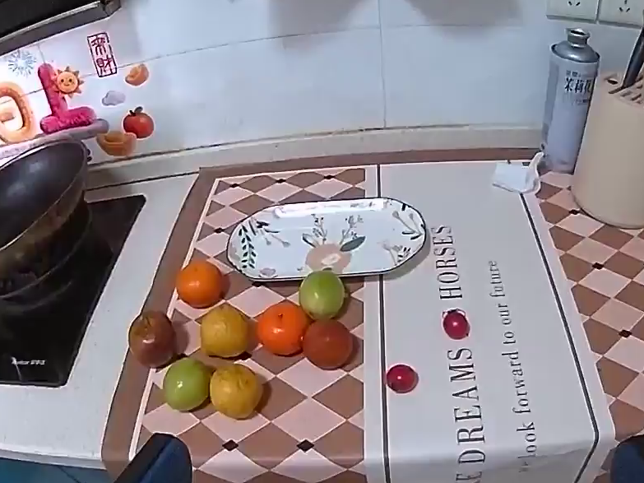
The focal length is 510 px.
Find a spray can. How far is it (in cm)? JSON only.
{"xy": [574, 62], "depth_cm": 69.3}
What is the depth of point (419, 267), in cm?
69.3
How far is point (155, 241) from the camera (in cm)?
75.6
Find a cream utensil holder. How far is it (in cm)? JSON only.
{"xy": [629, 144], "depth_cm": 63.9}
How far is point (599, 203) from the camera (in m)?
0.731
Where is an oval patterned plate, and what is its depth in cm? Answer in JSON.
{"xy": [350, 237], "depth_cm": 72.7}
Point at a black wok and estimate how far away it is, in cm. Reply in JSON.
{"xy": [12, 215], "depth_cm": 70.7}
